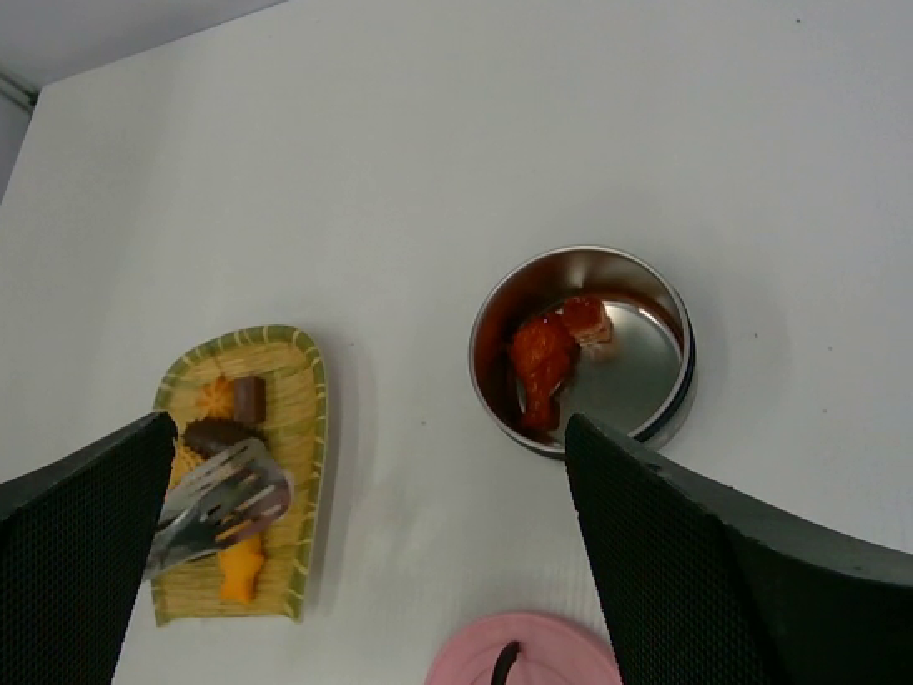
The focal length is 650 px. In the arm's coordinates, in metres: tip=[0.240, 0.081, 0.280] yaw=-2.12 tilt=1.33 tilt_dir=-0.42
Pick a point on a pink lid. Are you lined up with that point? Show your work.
Pink lid: at (564, 682)
Where the gripper would land if lowered vertically: (596, 540)
Offset right in the picture ≈ -0.023 m
Offset up in the picture ≈ -0.072 m
Picture right, in the arm's axes = (cos(yaw), sin(yaw)) = (cos(-2.12), sin(-2.12)) = (-0.522, -0.853)
Picture up, in the arm's axes = (-sin(yaw), cos(yaw)) = (0.853, -0.522)
Move = offset right × picture right + offset up × picture up = -0.023 × (-0.522, -0.853) + (-0.072) × (0.853, -0.522) = (-0.049, 0.057) m
Goal = tip + move = (0.240, 0.081) + (-0.049, 0.057) = (0.191, 0.138) m
Distance to move = √((-0.049)² + 0.057²) = 0.075 m
Lined up (within 0.02 m)? 0.075 ≥ 0.02, so no
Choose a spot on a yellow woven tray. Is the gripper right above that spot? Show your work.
Yellow woven tray: at (278, 354)
Where the gripper would land if lowered vertically: (596, 540)
Offset right in the picture ≈ -0.213 m
Offset up in the picture ≈ 0.145 m
Picture right, in the arm's axes = (cos(yaw), sin(yaw)) = (cos(-2.12), sin(-2.12)) = (-0.522, -0.853)
Picture up, in the arm's axes = (-sin(yaw), cos(yaw)) = (0.853, -0.522)
Move = offset right × picture right + offset up × picture up = -0.213 × (-0.522, -0.853) + 0.145 × (0.853, -0.522) = (0.235, 0.106) m
Goal = tip + move = (0.240, 0.081) + (0.235, 0.106) = (0.475, 0.187) m
Distance to move = √(0.235² + 0.106²) = 0.258 m
Lined up (within 0.02 m)? 0.258 ≥ 0.02, so no
